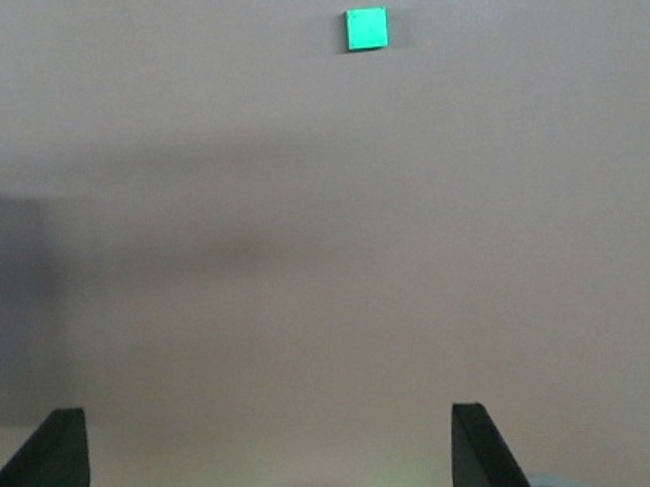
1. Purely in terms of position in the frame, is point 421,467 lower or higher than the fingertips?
Lower.
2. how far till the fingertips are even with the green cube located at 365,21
About 41.3 centimeters.
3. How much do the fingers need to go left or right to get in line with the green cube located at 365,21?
Right 6.4 centimeters.
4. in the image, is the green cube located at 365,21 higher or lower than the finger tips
Higher.
